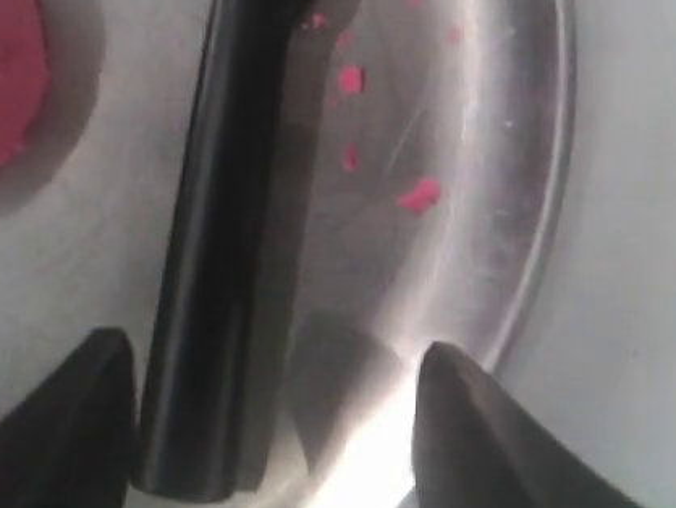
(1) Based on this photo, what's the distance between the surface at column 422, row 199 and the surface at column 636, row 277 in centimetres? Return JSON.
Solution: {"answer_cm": 5.4}
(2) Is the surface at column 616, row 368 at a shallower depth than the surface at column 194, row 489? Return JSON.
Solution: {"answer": false}
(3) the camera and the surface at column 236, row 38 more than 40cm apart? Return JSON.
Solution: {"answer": false}
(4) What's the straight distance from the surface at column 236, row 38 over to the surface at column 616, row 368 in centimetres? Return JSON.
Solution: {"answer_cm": 11.5}
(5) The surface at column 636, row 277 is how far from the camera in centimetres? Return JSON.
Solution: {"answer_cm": 19.1}
